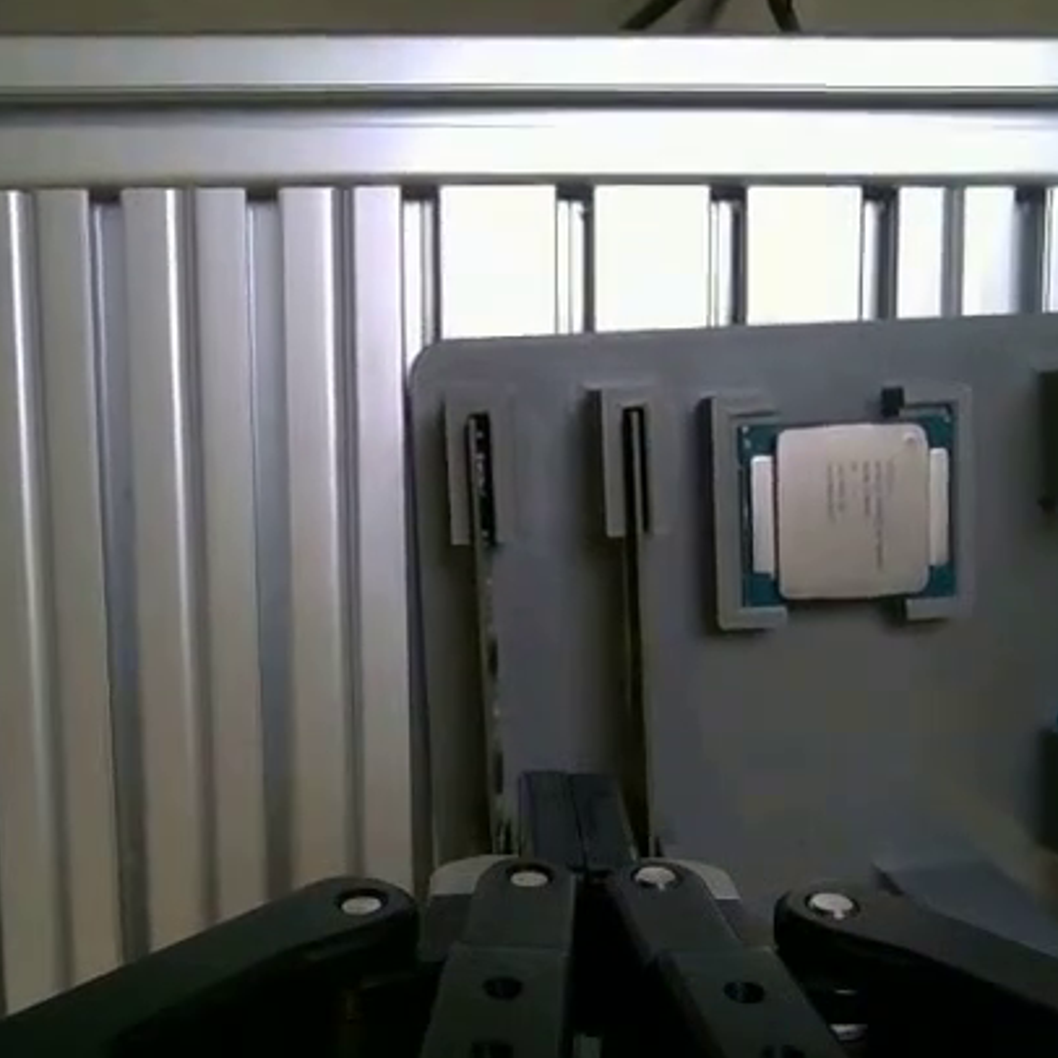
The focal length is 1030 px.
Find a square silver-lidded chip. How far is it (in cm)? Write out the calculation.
Location: (853, 496)
Endpoints: (853, 426), (853, 598)
Span in the image = 598 - 426 = 172 px
Real span ≈ 4.2 cm
Depth = focal length · real span / span in the image = 1030 · 4.2 / 172 = 25.2 cm
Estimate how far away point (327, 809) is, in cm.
27.4
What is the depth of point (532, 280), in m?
0.265
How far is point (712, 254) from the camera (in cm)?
26.6
